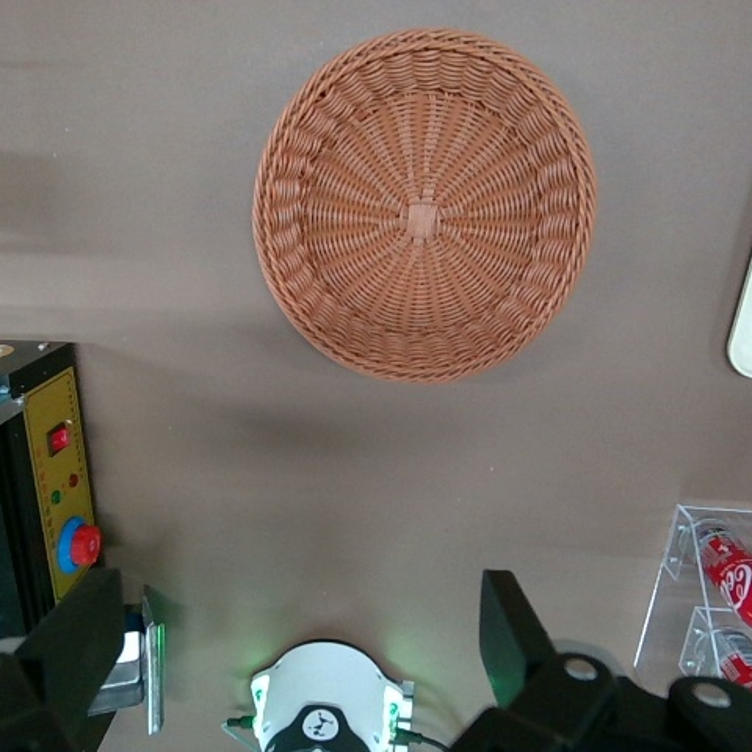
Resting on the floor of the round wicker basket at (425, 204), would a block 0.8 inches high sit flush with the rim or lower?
yep
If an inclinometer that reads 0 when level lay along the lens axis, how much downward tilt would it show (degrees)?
72
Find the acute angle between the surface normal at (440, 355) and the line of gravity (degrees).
59
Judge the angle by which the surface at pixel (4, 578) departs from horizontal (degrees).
16
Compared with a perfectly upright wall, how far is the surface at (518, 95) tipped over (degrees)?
32
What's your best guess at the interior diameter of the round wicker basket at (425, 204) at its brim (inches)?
10.9
